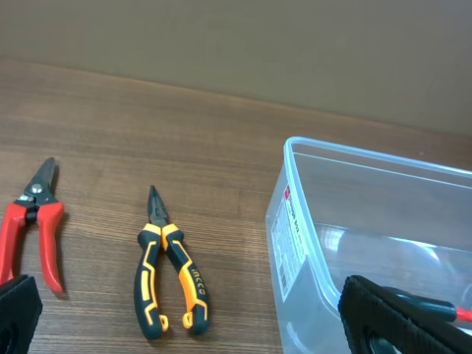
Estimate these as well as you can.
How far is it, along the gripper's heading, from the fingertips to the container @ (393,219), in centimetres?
That'd be 22.3 cm.
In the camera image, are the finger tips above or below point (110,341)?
In the camera image, the finger tips are above point (110,341).
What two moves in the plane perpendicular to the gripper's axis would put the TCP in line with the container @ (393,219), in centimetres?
Move the gripper 22.2 cm right and 12.3 cm down.
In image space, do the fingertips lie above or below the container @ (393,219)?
In the photo, the fingertips are below the container @ (393,219).
